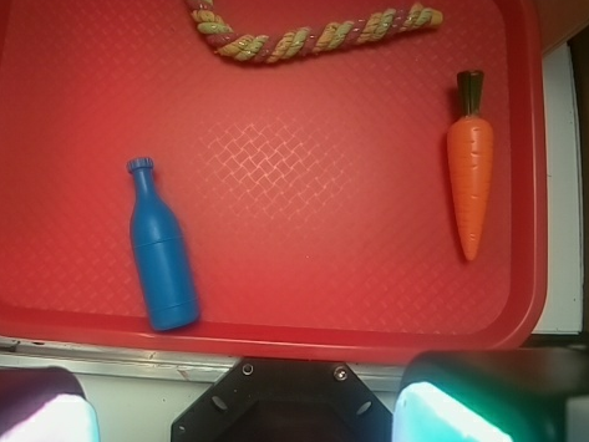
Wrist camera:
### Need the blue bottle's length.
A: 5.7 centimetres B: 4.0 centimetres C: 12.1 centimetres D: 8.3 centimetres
C

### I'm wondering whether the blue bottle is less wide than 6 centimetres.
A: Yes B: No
A

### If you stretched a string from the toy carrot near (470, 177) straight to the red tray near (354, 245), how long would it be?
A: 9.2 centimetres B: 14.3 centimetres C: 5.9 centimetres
A

